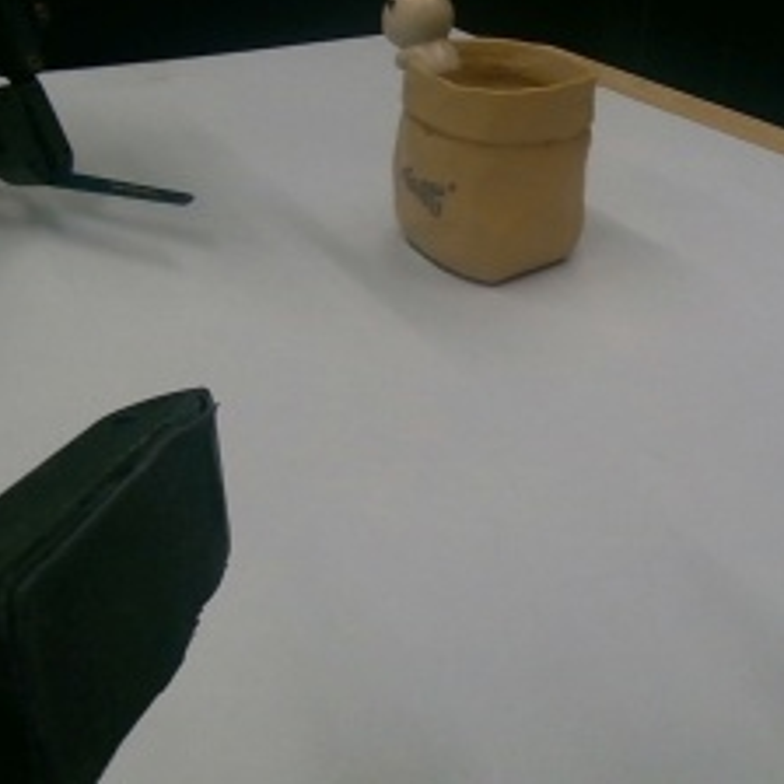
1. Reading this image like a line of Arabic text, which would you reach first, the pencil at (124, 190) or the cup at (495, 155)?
the cup
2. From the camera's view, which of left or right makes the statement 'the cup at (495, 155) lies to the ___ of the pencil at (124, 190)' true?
right
